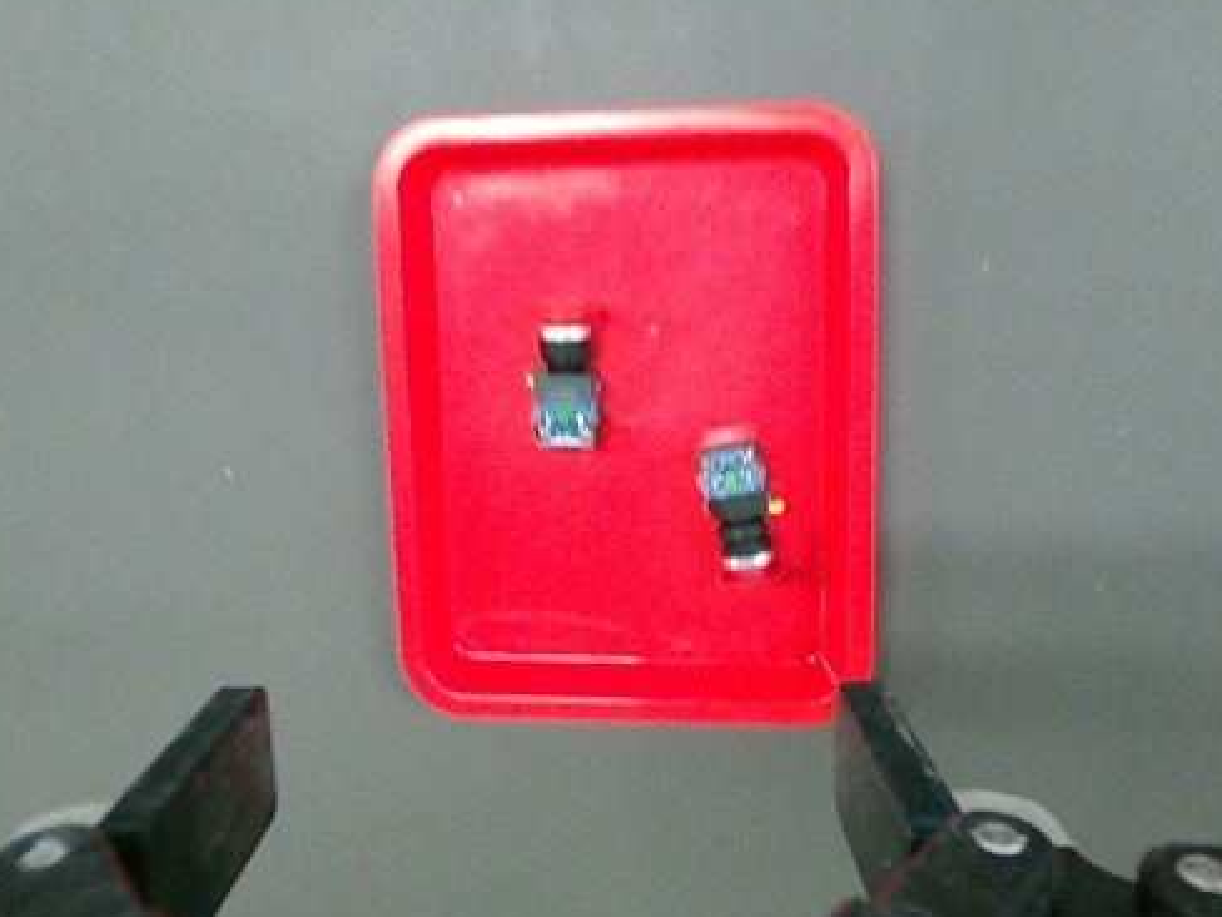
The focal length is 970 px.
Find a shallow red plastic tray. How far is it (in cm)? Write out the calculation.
Location: (707, 234)
Edges: (623, 110), (638, 716)
Span in pixels = √((638 - 623)² + (716 - 110)²) = 606 px
Actual span ≈ 32.9 cm
Depth = focal length × actual span / span in pixels = 970 × 32.9 / 606 = 52.7 cm
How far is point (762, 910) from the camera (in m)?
0.572
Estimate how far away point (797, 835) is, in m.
0.565
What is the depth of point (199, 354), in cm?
56.5
